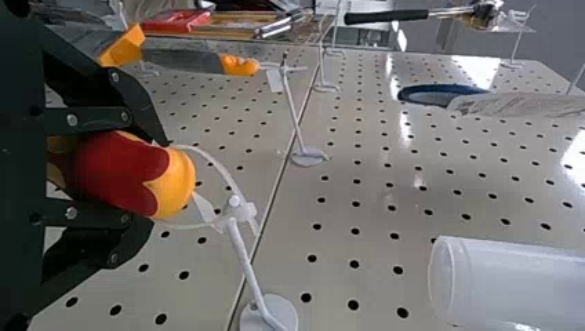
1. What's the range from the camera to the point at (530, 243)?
About 21.6 centimeters.
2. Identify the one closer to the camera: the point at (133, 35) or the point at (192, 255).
The point at (192, 255).
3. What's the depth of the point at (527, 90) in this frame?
About 43.7 centimeters.
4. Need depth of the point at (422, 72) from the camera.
About 49.0 centimeters.
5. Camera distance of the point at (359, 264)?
About 20.3 centimeters.
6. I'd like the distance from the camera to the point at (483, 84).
About 45.3 centimeters.
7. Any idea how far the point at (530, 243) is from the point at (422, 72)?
About 34.7 centimeters.
